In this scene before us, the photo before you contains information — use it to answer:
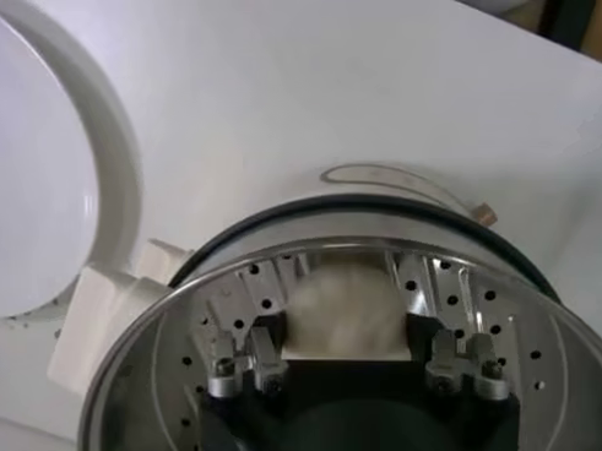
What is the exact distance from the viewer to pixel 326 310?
8.87 inches

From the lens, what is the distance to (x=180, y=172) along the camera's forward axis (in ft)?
1.275

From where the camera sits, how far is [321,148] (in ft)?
1.201

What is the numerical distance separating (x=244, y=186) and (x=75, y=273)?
19.4 centimetres

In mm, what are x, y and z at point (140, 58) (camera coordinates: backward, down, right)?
(-358, -146, -139)

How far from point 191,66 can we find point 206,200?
4.75 inches

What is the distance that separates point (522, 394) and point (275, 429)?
0.212 m

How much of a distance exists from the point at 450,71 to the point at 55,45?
13.50 inches

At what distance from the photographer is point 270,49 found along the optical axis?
343 mm

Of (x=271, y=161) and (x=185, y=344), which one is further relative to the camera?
(x=271, y=161)

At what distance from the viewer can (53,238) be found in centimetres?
41.2

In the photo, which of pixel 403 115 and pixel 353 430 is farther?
pixel 403 115

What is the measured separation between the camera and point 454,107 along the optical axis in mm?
342

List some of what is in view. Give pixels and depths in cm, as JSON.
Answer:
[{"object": "cream-white round baozi", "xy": [346, 313], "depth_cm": 22.3}]

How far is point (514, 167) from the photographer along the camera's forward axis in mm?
352

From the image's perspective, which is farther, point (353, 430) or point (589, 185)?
point (589, 185)

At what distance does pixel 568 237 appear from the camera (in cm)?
36.6

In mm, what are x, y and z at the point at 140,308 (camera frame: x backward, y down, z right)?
(-213, 43, -83)
